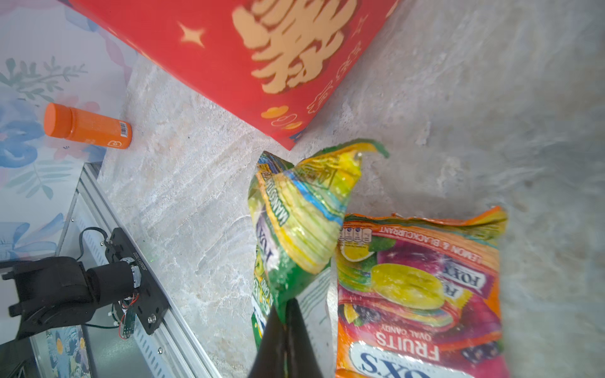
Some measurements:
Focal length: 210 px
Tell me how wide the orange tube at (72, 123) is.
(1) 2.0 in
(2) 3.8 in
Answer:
1
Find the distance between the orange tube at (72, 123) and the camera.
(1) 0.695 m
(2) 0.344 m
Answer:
2
